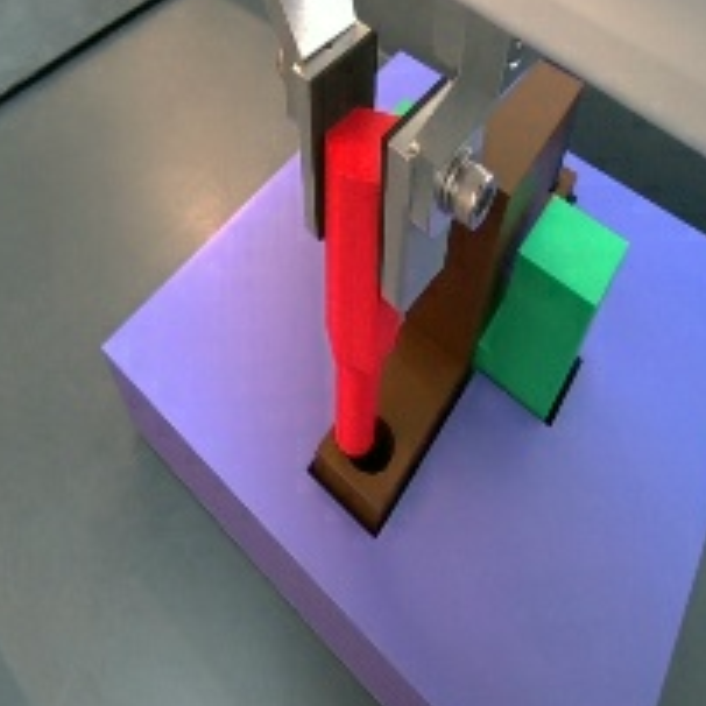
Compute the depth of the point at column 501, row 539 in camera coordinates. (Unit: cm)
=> 20 cm
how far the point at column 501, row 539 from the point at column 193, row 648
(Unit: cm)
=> 13 cm
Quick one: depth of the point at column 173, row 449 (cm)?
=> 24 cm
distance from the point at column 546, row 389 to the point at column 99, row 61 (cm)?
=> 38 cm
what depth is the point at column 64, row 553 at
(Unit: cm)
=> 25 cm
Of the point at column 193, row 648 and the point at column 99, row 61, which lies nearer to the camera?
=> the point at column 193, row 648
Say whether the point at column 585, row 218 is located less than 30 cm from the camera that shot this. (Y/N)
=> Y
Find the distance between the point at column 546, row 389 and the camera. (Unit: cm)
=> 22 cm
